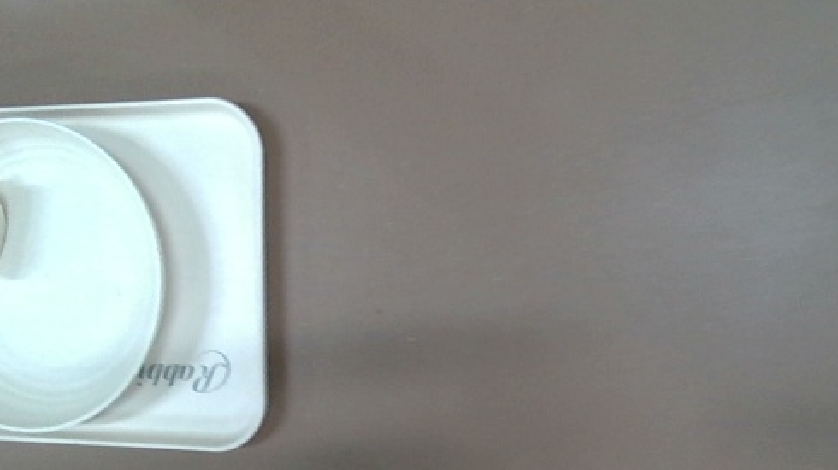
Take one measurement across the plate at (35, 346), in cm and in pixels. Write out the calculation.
Physical size ≈ 19.7 cm
Opposite edges: (41, 120), (41, 431)
Size in the image = 431 − 120 = 311 px
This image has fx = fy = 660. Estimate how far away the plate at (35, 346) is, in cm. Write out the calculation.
Distance from the camera = focal length × physical size ÷ size in the image = 660 × 19.7 ÷ 311 = 41.8 cm
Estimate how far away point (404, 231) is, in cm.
39.5
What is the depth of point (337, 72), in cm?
39.5
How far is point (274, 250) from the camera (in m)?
0.409
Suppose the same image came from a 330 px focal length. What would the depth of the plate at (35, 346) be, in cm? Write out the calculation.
Distance from the camera = focal length × physical size ÷ size in the image = 330 × 19.7 ÷ 311 = 20.9 cm
